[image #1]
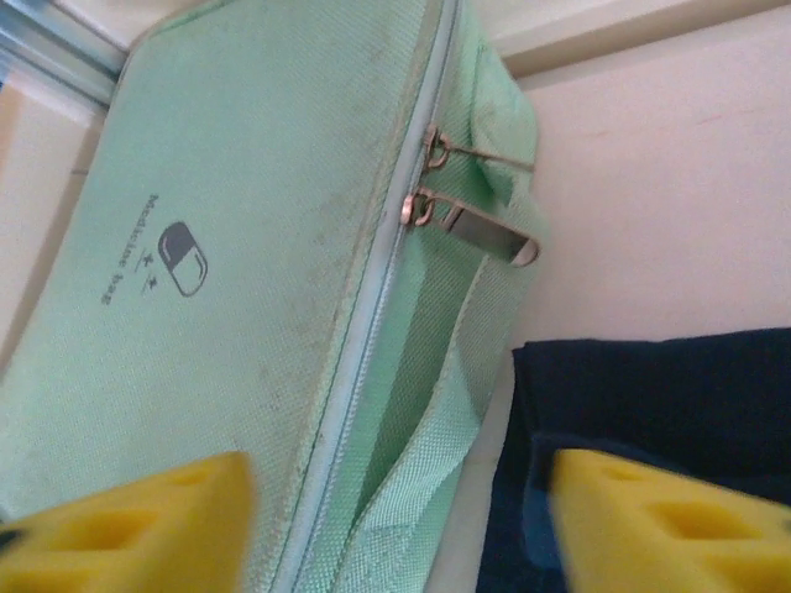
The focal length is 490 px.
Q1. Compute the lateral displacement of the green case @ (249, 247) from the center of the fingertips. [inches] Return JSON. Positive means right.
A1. {"right_in": -2.0}

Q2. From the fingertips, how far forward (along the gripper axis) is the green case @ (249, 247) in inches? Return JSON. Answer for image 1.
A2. {"value_in": 3.3}

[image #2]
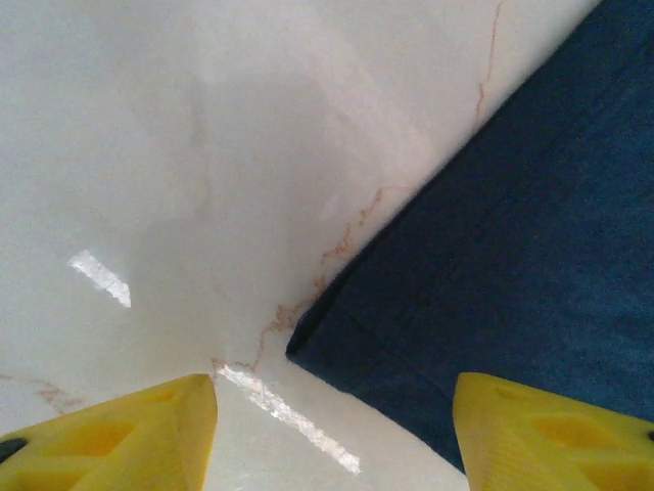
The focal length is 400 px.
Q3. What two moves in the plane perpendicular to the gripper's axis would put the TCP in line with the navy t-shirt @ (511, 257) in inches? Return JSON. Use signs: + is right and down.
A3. {"right_in": 1.8, "down_in": -0.9}

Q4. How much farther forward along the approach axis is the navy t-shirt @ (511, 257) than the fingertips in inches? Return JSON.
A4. {"value_in": 1.0}

